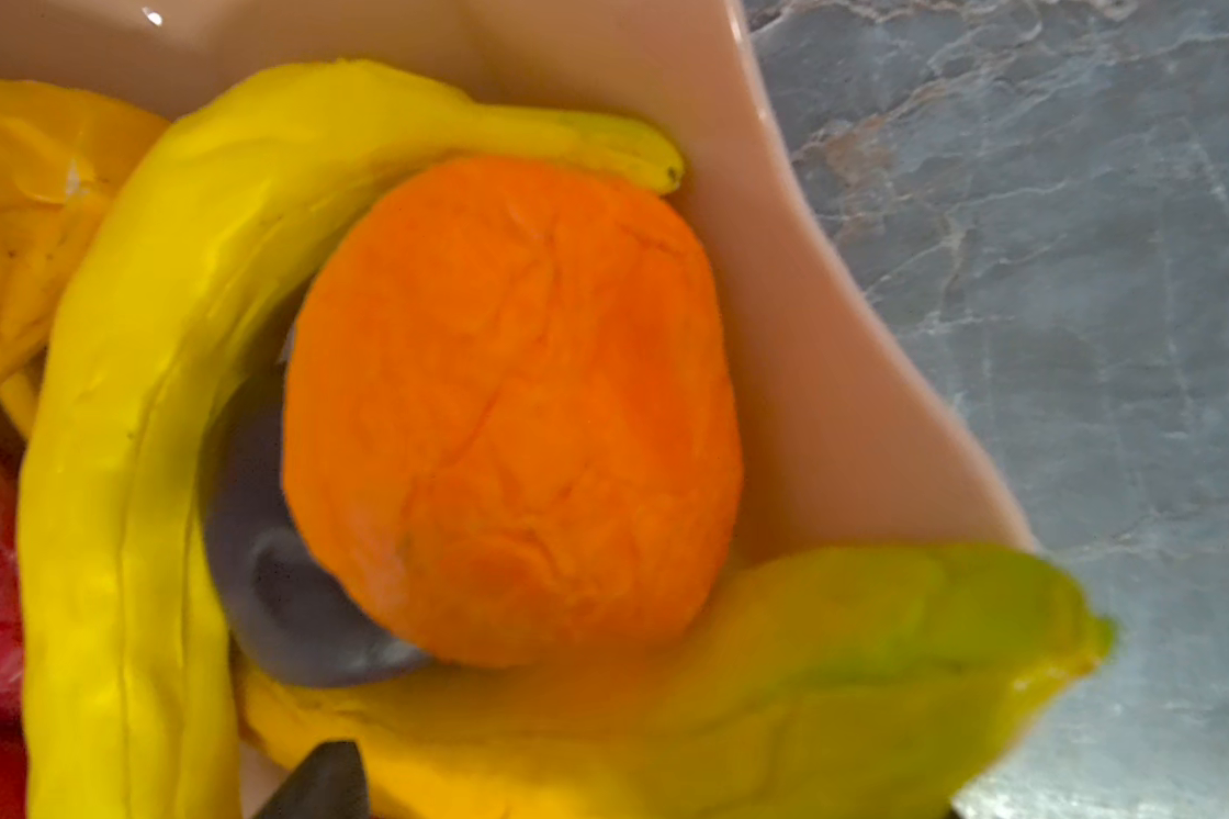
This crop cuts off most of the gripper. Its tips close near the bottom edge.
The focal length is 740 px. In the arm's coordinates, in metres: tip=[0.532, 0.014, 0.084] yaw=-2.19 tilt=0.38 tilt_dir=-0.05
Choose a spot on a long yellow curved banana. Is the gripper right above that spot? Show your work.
Long yellow curved banana: at (161, 780)
Where the gripper would land: (582, 784)
Gap right in the image ≈ -0.065 m
Gap up in the image ≈ -0.011 m
Image right, in the arm's axes = (cos(yaw), sin(yaw)) = (cos(-2.19), sin(-2.19)) = (-0.580, -0.814)
Image up, in the arm's axes = (-sin(yaw), cos(yaw)) = (0.814, -0.580)
Move = gap right × image right + gap up × image up = -0.065 × (-0.580, -0.814) + (-0.011) × (0.814, -0.580) = (0.029, 0.059) m
Goal = tip + move = (0.532, 0.014) + (0.029, 0.059) = (0.561, 0.073) m
Length of the move = √(0.029² + 0.059²) = 0.066 m
Lined up (within 0.02 m)? 0.066 ≥ 0.02, so no
